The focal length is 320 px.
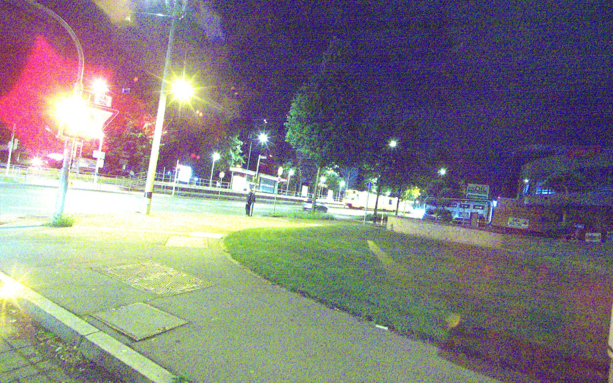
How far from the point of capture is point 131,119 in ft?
149

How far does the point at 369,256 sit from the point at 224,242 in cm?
400

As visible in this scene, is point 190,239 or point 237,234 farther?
point 237,234

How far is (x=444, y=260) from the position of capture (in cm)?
602

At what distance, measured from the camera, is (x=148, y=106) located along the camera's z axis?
150 feet

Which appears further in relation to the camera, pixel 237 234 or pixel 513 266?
pixel 237 234

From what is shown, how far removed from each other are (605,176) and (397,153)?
37587 mm

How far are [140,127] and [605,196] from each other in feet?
206

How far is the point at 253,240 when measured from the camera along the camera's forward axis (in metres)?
8.28

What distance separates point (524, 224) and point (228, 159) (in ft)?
175

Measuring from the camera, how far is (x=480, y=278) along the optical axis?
209 inches

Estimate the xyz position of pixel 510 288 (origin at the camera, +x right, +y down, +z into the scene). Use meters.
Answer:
(3.22, 1.35, 5.02)

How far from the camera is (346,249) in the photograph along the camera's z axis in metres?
6.73

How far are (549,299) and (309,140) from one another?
19.9 metres

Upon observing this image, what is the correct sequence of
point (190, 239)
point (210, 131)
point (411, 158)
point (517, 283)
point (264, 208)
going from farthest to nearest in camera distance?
1. point (210, 131)
2. point (411, 158)
3. point (264, 208)
4. point (190, 239)
5. point (517, 283)

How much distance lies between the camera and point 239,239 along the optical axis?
28.0 ft

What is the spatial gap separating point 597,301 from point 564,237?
7312mm

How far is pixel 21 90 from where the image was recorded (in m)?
40.8

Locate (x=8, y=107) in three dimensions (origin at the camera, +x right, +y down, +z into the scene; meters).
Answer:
(-38.96, -11.63, 40.99)

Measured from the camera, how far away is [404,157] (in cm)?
3513

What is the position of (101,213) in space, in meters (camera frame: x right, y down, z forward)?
(-8.67, 0.52, 13.21)

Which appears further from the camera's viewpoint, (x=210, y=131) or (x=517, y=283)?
(x=210, y=131)

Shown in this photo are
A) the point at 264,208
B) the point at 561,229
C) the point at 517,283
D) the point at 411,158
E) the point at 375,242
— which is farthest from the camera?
the point at 411,158
